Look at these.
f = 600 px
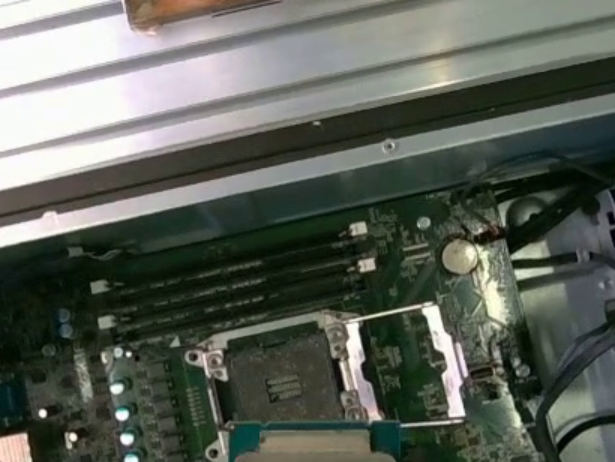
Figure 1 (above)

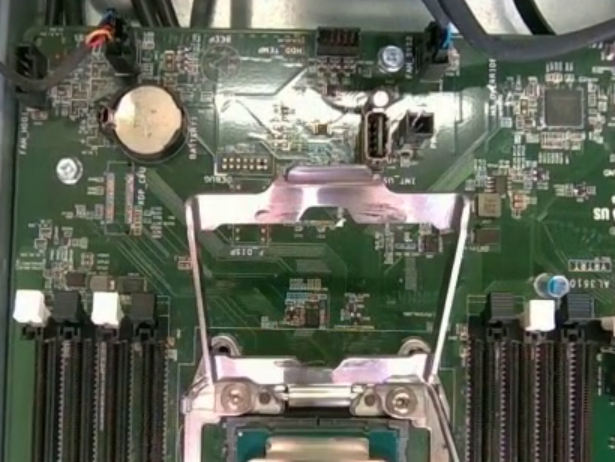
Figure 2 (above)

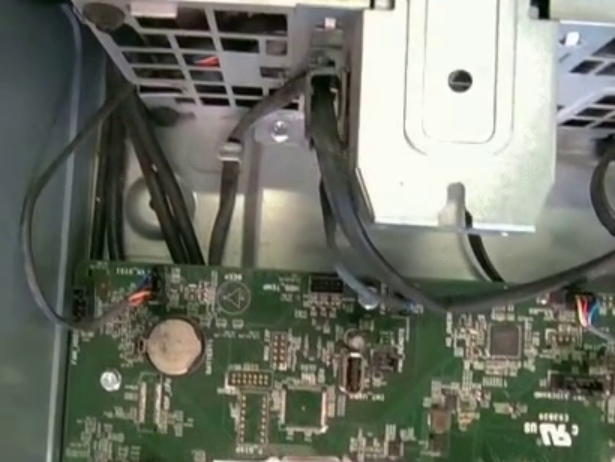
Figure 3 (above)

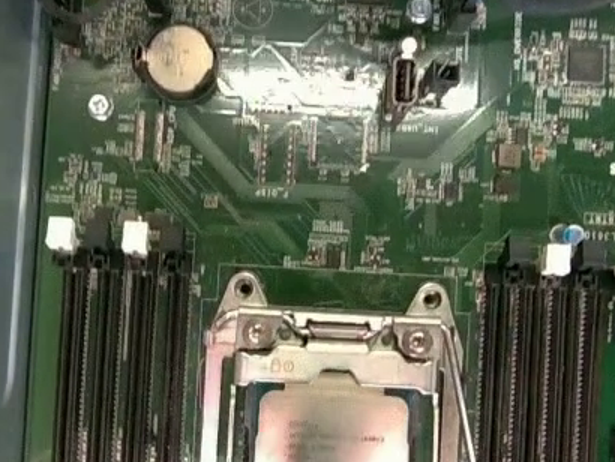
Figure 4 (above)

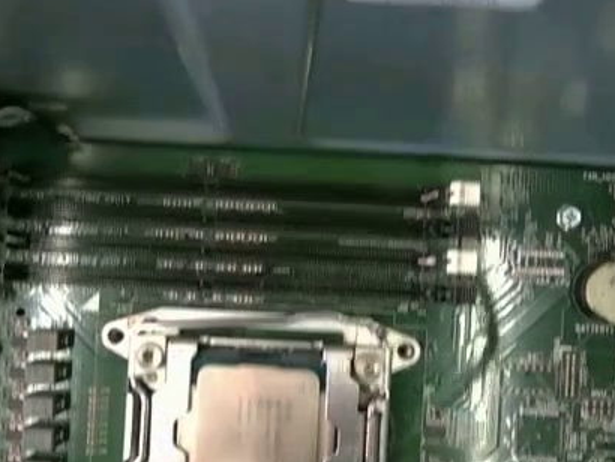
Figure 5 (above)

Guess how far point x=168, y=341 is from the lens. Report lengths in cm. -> 18.4cm
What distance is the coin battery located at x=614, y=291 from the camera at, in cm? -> 19.3cm
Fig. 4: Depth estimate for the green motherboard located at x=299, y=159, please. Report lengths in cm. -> 18.1cm
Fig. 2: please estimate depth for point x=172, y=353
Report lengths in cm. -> 16.9cm
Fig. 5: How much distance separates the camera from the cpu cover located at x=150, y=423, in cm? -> 18.3cm
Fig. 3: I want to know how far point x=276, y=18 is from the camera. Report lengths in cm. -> 15.9cm
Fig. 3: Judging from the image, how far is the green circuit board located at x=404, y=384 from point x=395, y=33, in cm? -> 12.8cm
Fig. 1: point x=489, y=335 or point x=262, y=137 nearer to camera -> point x=262, y=137
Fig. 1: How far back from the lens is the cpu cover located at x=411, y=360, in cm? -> 33.8cm
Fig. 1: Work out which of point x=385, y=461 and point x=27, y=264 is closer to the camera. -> point x=385, y=461
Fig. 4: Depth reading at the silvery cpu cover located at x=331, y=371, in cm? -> 16.8cm
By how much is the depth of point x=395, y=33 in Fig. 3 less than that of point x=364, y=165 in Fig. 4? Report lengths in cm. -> 3.3cm
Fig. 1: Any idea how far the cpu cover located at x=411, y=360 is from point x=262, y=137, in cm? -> 19.0cm
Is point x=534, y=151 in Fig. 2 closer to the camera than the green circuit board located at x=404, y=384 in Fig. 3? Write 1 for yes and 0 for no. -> 1
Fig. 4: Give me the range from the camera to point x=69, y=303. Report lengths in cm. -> 17.0cm
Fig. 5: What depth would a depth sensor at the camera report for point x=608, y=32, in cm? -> 10.8cm
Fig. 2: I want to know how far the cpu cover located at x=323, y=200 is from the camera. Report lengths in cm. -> 17.2cm
